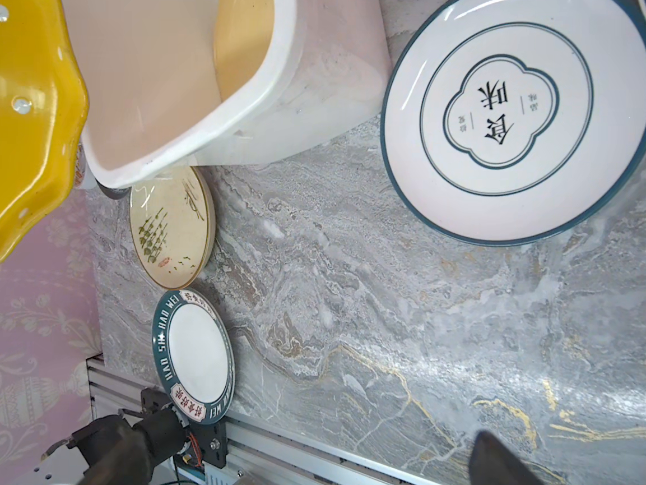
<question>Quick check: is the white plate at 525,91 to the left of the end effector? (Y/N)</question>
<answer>N.</answer>
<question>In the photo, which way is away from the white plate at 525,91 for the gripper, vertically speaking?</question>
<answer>Down.</answer>
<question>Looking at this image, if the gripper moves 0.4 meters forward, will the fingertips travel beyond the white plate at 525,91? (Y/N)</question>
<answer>Y.</answer>
